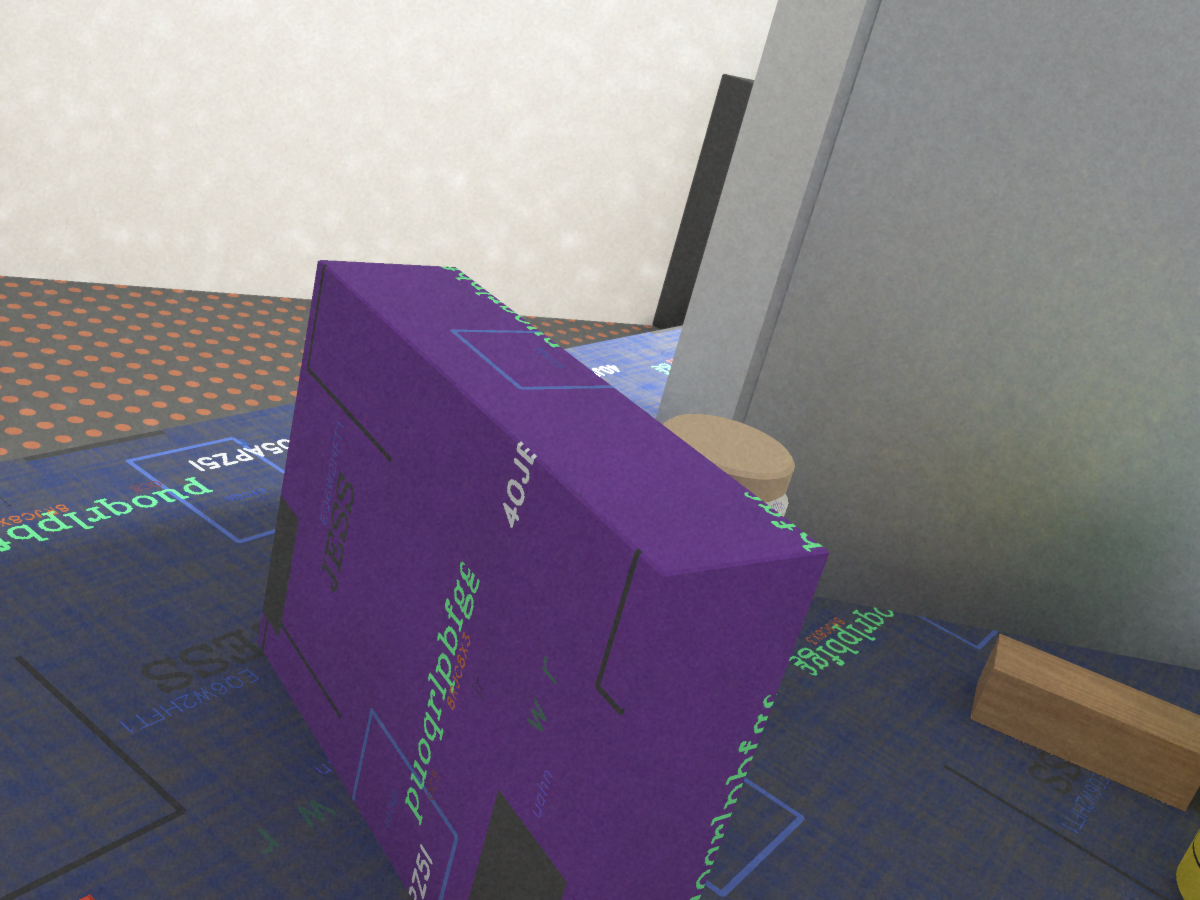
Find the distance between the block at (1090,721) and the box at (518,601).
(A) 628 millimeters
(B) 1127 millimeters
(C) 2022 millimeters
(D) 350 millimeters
D
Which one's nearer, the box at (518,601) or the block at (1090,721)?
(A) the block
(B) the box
B
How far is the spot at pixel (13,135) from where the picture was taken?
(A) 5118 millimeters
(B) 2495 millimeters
B
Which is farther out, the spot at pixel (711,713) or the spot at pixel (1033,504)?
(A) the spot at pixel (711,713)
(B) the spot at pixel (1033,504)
B
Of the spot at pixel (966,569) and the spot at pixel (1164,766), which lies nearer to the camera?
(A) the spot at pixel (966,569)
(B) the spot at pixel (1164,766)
B
